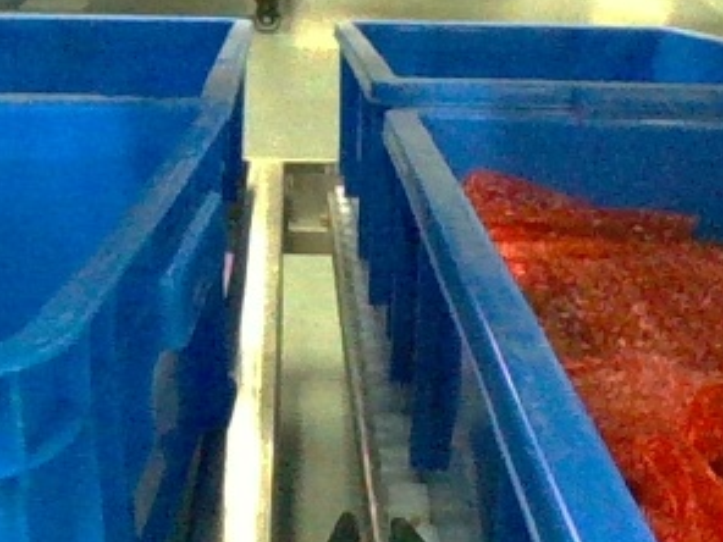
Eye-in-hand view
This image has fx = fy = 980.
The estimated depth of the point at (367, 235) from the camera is 73.2 cm.
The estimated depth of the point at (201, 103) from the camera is 52.2 cm.
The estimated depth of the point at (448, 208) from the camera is 40.7 cm.
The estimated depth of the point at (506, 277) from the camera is 33.0 cm.
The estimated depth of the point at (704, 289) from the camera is 49.8 cm.
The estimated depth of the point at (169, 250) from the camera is 35.5 cm.
